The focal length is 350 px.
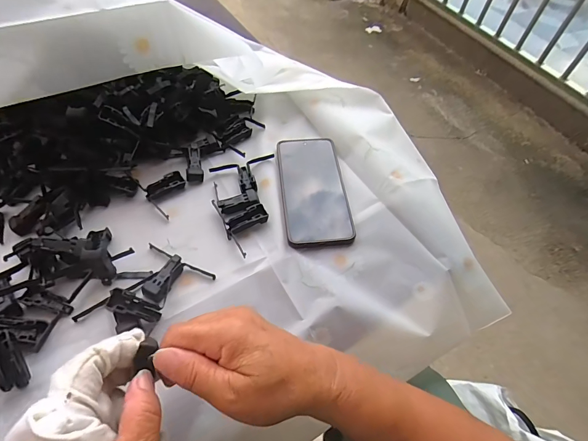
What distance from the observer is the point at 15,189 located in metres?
0.407

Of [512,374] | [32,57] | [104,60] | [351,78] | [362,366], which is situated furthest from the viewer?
[351,78]

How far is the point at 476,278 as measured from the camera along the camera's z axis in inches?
14.77

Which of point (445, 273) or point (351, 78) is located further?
point (351, 78)

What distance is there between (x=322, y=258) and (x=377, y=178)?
0.424ft

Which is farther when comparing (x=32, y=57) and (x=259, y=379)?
(x=32, y=57)

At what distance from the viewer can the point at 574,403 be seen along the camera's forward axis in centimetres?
80.1

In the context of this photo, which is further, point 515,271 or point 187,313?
point 515,271

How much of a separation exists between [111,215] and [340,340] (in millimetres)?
291

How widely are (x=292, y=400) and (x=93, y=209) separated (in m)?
0.326

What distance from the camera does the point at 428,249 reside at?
38.0 centimetres

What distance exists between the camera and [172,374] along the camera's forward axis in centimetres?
22.1

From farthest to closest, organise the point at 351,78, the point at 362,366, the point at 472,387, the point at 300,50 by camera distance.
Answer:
the point at 300,50, the point at 351,78, the point at 472,387, the point at 362,366

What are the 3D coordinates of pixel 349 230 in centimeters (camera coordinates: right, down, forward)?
(6.4, 1.2, 40.2)

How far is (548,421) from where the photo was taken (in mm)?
777

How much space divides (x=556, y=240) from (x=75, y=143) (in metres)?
1.264

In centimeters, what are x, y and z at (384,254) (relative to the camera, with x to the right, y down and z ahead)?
(9.9, 3.7, 38.4)

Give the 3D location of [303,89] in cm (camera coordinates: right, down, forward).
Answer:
(1.4, -20.1, 53.5)

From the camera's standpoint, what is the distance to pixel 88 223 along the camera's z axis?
39.4 centimetres

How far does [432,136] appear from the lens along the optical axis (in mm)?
1377

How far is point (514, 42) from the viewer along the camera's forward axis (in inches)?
61.18

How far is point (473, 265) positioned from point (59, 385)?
37.7 cm

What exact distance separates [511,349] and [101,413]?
91.6 centimetres
